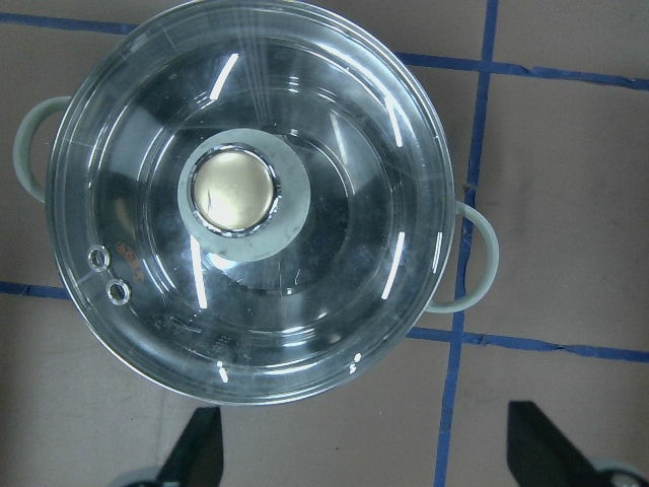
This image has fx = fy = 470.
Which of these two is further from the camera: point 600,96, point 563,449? Point 600,96.
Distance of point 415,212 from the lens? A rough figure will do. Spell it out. Thirty centimetres.
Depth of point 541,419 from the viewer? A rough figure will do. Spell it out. Thirteen centimetres.
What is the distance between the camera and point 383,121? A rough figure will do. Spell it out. Thirty centimetres.
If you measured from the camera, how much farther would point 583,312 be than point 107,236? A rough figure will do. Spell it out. Eleven centimetres.
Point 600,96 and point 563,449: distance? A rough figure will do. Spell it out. Thirty-nine centimetres.
